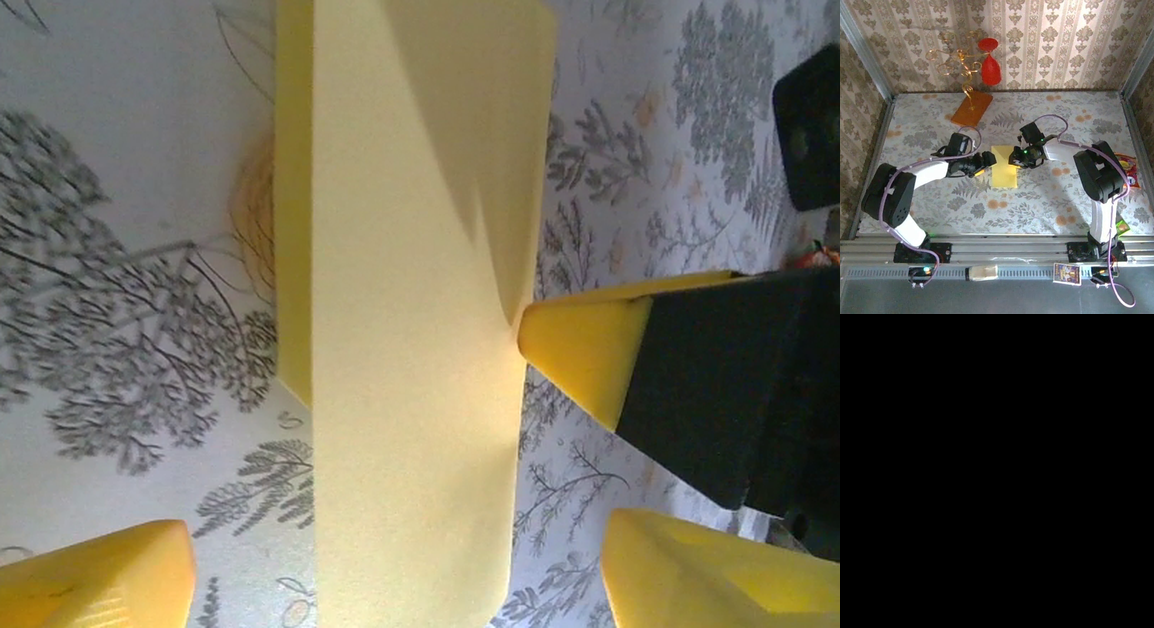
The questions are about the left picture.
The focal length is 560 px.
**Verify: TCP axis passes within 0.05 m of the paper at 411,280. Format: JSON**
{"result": true}

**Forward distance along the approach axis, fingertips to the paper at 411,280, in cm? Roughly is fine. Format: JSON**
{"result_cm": 6}

